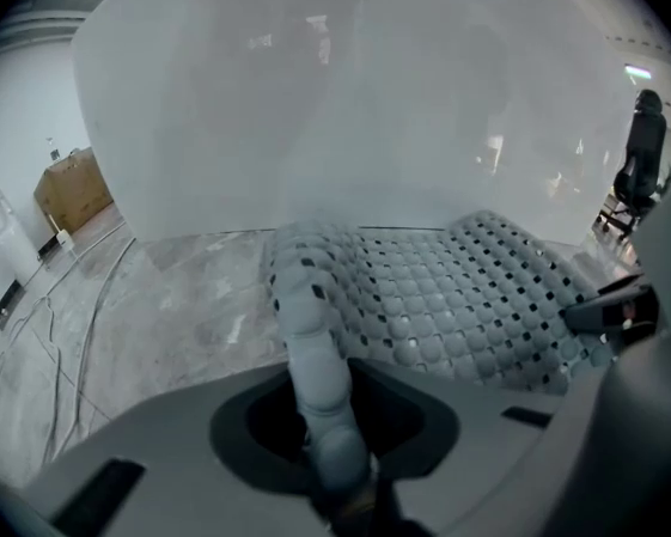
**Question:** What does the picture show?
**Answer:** A gripper holds a bumpy, pale grey mat with holes in it, in front of a large glossy white surface.

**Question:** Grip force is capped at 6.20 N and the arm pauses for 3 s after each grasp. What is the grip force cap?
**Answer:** The grip force cap is 6.20 N.

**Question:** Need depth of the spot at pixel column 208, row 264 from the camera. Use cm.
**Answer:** 26.3

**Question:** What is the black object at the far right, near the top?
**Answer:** It is an office chair.

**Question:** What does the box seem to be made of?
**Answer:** It seems to be made of cardboard.

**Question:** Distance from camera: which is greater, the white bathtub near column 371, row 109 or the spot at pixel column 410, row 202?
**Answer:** spot at pixel column 410, row 202

